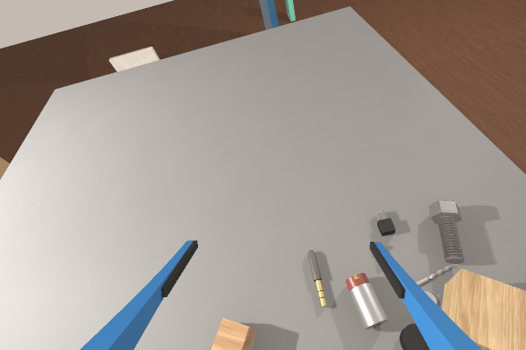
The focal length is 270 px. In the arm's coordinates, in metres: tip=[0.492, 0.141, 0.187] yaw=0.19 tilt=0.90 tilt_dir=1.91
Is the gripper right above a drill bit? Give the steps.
Drill bit: pixel (433, 276)
Going straight down, the gripper lands at: (316, 316)
Gap right in the picture ≈ 0.137 m
Gap up in the picture ≈ 0.037 m
Picture right, in the arm's axes = (cos(yaw), sin(yaw)) = (cos(0.19), sin(0.19)) = (0.982, 0.189)
Picture up, in the arm's axes = (-sin(yaw), cos(yaw)) = (-0.189, 0.982)
Move = gap right × picture right + gap up × picture up = 0.137 × (0.982, 0.189) + 0.037 × (-0.189, 0.982) = (0.128, 0.062) m
Target = tip + move = (0.492, 0.141) + (0.128, 0.062) = (0.620, 0.203) m
Length of the move = √(0.128² + 0.062²) = 0.142 m
Lined up (within 0.02 m)? 0.142 ≥ 0.02, so no
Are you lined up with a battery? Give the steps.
Battery: pixel (366, 301)
Going straight down, the gripper lands at: (316, 316)
Gap right in the picture ≈ 0.056 m
Gap up in the picture ≈ 0.009 m
Picture right, in the arm's axes = (cos(yaw), sin(yaw)) = (cos(0.19), sin(0.19)) = (0.982, 0.189)
Picture up, in the arm's axes = (-sin(yaw), cos(yaw)) = (-0.189, 0.982)
Move = gap right × picture right + gap up × picture up = 0.056 × (0.982, 0.189) + 0.009 × (-0.189, 0.982) = (0.053, 0.019) m
Target = tip + move = (0.492, 0.141) + (0.053, 0.019) = (0.545, 0.160) m
Length of the move = √(0.053² + 0.019²) = 0.056 m
Lined up (within 0.02 m)? 0.056 ≥ 0.02, so no
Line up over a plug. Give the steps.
Plug: pixel (316, 277)
Going straight down, the gripper lands at: (316, 316)
Gap right in the picture ≈ 0.004 m
Gap up in the picture ≈ 0.040 m
Picture right, in the arm's axes = (cos(yaw), sin(yaw)) = (cos(0.19), sin(0.19)) = (0.982, 0.189)
Picture up, in the arm's axes = (-sin(yaw), cos(yaw)) = (-0.189, 0.982)
Move = gap right × picture right + gap up × picture up = 0.004 × (0.982, 0.189) + 0.040 × (-0.189, 0.982) = (-0.004, 0.040) m
Target = tip + move = (0.492, 0.141) + (-0.004, 0.040) = (0.488, 0.181) m
Length of the move = √((-0.004)² + 0.040²) = 0.040 m
Lined up before the move (within 0.02 m)? 0.040 ≥ 0.02, so no
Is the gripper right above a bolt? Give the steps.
Bolt: pixel (448, 228)
Going straight down, the gripper lands at: (316, 316)
Gap right in the picture ≈ 0.165 m
Gap up in the picture ≈ 0.083 m
Picture right, in the arm's axes = (cos(yaw), sin(yaw)) = (cos(0.19), sin(0.19)) = (0.982, 0.189)
Picture up, in the arm's axes = (-sin(yaw), cos(yaw)) = (-0.189, 0.982)
Move = gap right × picture right + gap up × picture up = 0.165 × (0.982, 0.189) + 0.083 × (-0.189, 0.982) = (0.146, 0.113) m
Target = tip + move = (0.492, 0.141) + (0.146, 0.113) = (0.638, 0.254) m
Length of the move = √(0.146² + 0.113²) = 0.185 m
Lined up (within 0.02 m)? 0.185 ≥ 0.02, so no
